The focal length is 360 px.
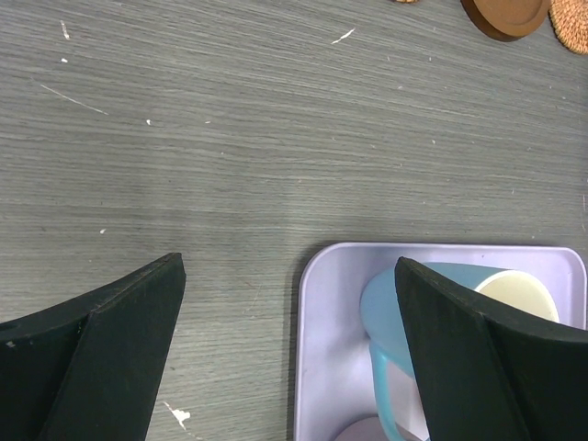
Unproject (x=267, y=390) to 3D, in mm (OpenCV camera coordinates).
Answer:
(-18, 117, 250)

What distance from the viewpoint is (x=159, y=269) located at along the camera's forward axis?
12.2 centimetres

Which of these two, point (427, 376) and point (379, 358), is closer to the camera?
point (427, 376)

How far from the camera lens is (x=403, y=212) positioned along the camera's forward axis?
0.292m

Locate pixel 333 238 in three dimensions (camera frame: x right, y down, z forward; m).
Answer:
(0.030, 0.012, 0.269)

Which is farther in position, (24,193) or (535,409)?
(24,193)

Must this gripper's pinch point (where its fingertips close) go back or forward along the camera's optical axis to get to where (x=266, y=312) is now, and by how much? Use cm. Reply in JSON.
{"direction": "forward", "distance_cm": 10.1}

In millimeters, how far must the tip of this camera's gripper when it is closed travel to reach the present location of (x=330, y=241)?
122

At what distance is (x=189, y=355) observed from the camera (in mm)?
231

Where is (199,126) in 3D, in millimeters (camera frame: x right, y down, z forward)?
(-62, -63, 234)

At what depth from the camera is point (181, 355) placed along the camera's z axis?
22.9 centimetres

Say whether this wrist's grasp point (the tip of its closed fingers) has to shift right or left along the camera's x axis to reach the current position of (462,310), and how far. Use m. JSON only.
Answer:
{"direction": "right", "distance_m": 0.045}

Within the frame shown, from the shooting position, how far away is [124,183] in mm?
218

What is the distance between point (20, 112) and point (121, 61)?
0.208 ft

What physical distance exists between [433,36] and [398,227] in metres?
0.168

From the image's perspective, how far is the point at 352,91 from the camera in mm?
276

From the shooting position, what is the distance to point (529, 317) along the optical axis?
0.279 feet

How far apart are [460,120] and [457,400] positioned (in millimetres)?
280

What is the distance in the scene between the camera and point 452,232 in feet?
1.019

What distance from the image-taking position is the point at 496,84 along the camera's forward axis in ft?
1.086

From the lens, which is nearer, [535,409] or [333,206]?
[535,409]

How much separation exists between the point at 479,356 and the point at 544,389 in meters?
0.021

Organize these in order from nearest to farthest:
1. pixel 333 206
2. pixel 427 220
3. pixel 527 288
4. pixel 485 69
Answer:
pixel 527 288
pixel 333 206
pixel 427 220
pixel 485 69

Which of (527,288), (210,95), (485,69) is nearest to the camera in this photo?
(527,288)

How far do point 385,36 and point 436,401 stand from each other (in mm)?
274

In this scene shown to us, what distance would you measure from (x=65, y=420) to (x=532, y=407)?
0.304ft

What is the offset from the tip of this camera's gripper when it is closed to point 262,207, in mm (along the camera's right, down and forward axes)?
(-20, -27, 100)
